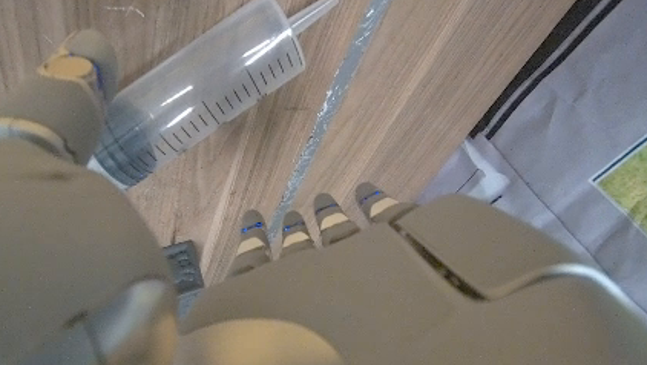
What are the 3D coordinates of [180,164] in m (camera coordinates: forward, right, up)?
(0.266, -0.118, 0.013)

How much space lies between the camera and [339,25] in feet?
0.833

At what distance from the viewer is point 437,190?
1.756 feet

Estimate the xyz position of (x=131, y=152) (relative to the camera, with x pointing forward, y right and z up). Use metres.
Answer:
(0.182, -0.109, 0.016)

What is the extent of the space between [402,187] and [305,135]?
229 millimetres

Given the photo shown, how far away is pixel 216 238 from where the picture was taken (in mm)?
364

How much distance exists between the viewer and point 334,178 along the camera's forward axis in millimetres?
401

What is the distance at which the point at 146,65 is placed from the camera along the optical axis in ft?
0.648

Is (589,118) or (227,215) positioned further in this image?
(589,118)

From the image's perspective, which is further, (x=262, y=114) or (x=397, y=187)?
(x=397, y=187)

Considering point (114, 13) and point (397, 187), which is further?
point (397, 187)

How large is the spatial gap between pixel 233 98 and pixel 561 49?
1.291 ft

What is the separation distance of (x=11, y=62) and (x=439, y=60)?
333mm

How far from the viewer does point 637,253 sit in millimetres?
365

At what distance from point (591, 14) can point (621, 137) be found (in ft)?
0.403

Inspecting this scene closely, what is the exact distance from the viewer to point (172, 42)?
0.646 feet

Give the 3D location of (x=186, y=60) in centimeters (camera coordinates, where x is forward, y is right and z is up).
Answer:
(18.1, -7.7, 6.2)

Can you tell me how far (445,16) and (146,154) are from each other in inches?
10.39

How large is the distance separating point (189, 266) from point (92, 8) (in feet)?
0.748

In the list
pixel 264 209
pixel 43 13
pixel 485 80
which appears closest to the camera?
pixel 43 13

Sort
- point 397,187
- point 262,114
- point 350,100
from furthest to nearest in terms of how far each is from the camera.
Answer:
1. point 397,187
2. point 350,100
3. point 262,114

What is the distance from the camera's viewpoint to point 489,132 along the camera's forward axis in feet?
1.561

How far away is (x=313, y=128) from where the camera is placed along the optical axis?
1.049 feet
